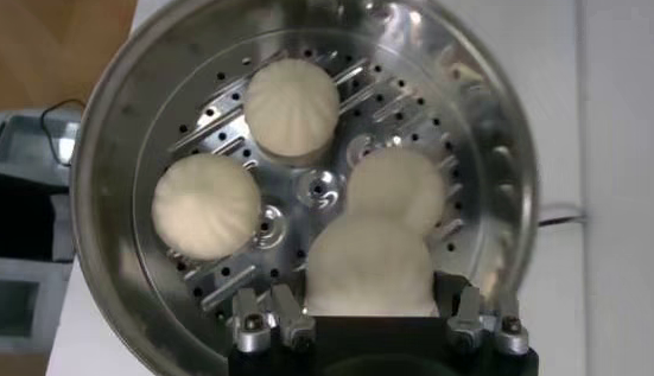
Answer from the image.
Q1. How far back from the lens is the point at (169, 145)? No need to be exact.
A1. Looks like 32 centimeters.

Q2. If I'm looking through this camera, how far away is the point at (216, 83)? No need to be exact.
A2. Close to 33 centimeters.

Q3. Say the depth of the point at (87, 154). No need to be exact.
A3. The point at (87, 154) sits about 25 centimeters away.

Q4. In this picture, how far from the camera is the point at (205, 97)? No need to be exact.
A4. It's roughly 33 centimeters from the lens.

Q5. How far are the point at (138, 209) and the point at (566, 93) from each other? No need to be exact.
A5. About 54 centimeters.

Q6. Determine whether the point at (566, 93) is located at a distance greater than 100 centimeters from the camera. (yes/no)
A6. no

